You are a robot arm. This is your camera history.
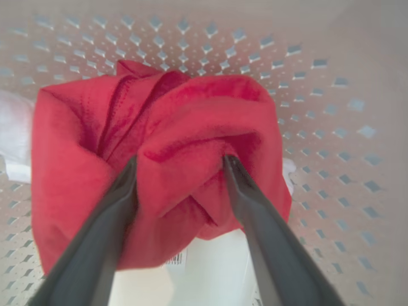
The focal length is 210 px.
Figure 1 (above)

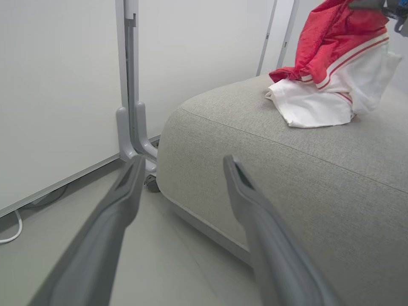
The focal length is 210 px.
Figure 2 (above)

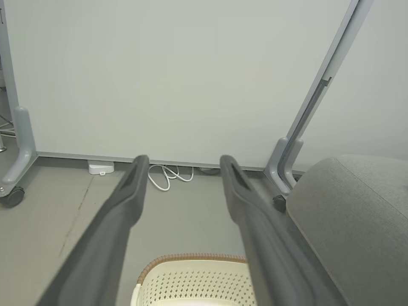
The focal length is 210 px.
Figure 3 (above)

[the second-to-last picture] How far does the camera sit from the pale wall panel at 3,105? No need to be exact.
About 38 cm.
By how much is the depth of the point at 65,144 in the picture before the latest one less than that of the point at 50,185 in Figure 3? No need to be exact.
14 cm.
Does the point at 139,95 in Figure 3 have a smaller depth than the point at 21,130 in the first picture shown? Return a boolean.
False
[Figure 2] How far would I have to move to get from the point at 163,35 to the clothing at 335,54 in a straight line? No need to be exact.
About 51 cm.
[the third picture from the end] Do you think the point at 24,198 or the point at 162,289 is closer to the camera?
The point at 24,198.
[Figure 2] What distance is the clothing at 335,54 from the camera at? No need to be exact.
About 36 cm.
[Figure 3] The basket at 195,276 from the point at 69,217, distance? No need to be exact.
About 41 cm.
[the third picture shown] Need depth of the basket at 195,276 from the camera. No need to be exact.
About 46 cm.
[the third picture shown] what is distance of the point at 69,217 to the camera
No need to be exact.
About 59 cm.
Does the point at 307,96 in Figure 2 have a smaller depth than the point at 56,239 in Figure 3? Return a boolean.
True
